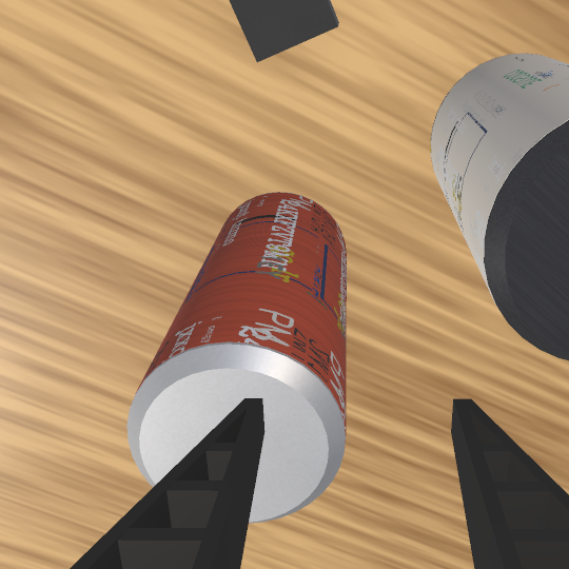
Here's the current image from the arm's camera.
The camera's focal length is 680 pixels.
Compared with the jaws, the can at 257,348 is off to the left.
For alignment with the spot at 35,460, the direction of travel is left.
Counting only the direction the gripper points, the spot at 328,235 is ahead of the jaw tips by 5 in.
